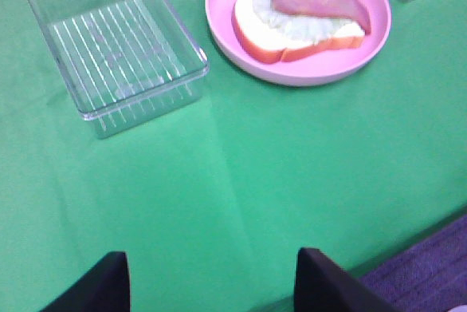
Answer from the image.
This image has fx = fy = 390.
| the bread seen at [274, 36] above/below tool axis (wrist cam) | 2.4 in up |
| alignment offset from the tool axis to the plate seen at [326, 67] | 5.4 in to the right, then 1.0 in up |
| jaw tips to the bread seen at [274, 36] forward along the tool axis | 14.2 in |
